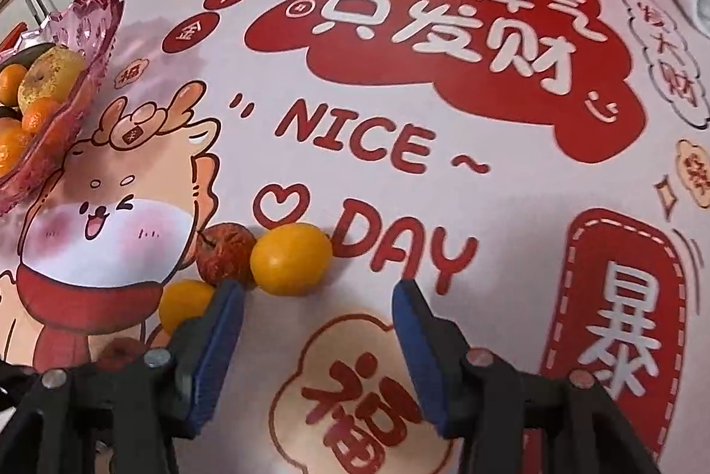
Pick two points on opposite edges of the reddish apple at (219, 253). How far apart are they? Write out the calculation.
Physical size ≈ 2.6 cm
Endpoints: (195, 251), (249, 257)
Size in pixels = √((249 − 195)² + (257 − 251)²) = 54 px
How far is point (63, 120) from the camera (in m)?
0.18
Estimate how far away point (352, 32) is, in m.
0.26
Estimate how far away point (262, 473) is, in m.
0.12
